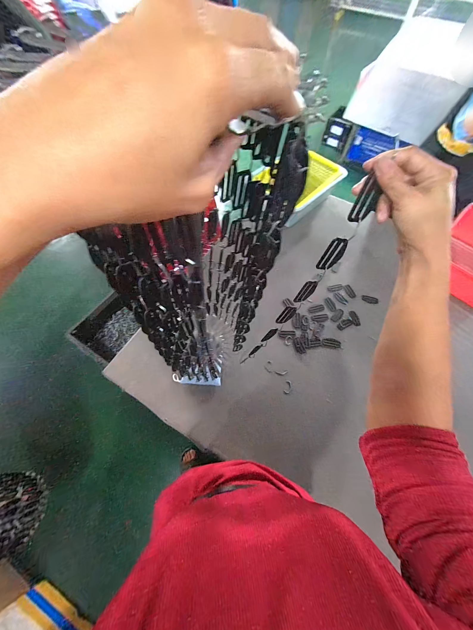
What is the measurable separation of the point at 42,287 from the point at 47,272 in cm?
4.3

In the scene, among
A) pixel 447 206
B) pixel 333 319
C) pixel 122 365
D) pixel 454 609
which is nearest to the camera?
pixel 454 609

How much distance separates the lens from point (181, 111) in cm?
8.0

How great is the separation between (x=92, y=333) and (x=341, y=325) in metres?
0.95

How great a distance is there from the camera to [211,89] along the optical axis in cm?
8.0

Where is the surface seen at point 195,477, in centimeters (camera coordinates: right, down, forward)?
(-7.2, 28.4, 40.3)

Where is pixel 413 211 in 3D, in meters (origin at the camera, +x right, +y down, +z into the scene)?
(0.175, -0.102, 0.228)

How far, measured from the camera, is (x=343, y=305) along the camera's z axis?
0.87 meters

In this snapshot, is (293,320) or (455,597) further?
(293,320)

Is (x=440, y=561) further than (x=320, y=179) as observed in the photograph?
No

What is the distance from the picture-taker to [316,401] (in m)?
0.71

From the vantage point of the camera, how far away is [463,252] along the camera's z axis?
1.02 metres

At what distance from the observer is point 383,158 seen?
24.1 centimetres

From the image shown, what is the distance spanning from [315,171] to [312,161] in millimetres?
44

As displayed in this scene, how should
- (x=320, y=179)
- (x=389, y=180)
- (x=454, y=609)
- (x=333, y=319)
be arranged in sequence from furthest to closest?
(x=320, y=179), (x=333, y=319), (x=389, y=180), (x=454, y=609)

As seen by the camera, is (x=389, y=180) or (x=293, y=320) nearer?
(x=389, y=180)

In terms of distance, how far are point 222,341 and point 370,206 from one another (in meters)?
0.55

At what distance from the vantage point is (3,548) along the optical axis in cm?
71.1

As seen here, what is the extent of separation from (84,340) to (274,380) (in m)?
0.72

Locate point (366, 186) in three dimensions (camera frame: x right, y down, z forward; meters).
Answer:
(0.150, -0.148, 0.266)

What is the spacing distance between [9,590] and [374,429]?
147.7 cm

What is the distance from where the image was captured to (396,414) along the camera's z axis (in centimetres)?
26.9

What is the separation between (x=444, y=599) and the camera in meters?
0.16
